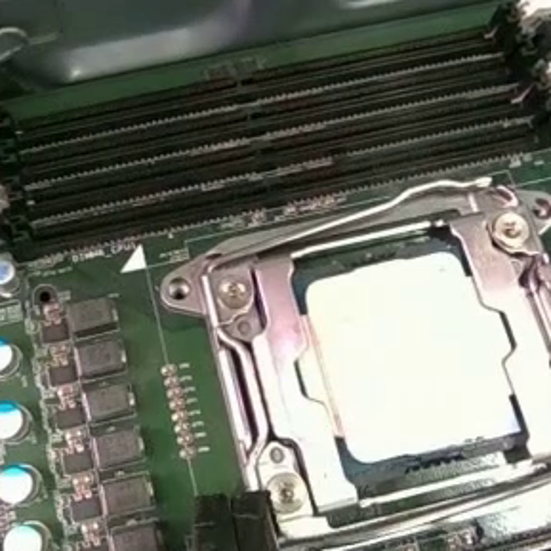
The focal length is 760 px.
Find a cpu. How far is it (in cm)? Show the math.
Location: (410, 349)
Edges: (391, 259), (437, 448)
Size in the image = √((437 − 391)² + (448 − 259)²) = 195 px
True size ≈ 4.4 cm
Depth = focal length × true size ÷ size in the image = 760 × 4.4 ÷ 195 = 17.1 cm
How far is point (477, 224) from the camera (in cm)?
18.7
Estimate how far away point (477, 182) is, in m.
0.191
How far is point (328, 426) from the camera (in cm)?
17.0
